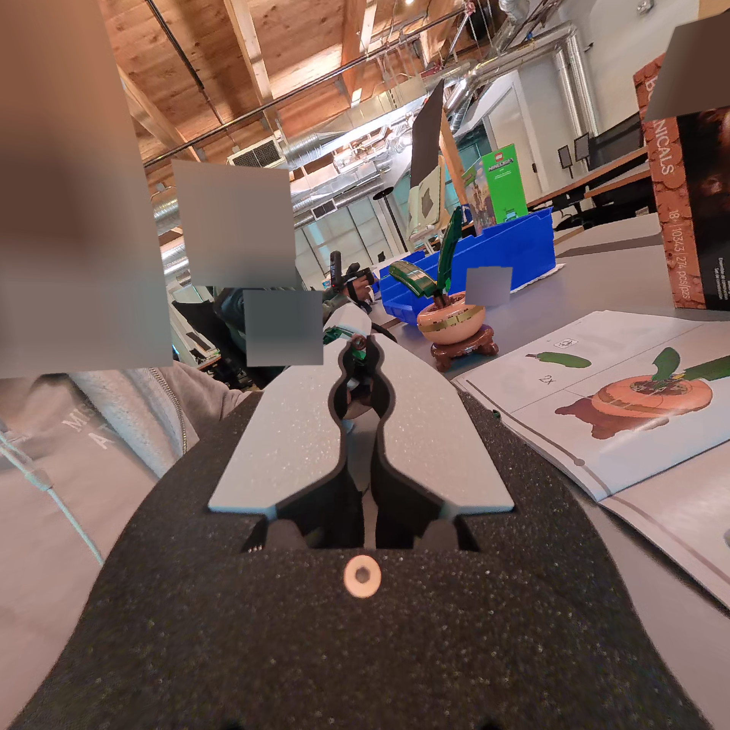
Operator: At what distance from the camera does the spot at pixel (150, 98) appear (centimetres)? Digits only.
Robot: 332.4
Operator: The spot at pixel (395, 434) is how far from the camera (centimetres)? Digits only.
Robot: 8.0
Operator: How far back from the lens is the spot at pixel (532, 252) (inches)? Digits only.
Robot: 21.0
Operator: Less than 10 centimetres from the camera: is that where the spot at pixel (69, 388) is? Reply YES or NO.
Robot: NO
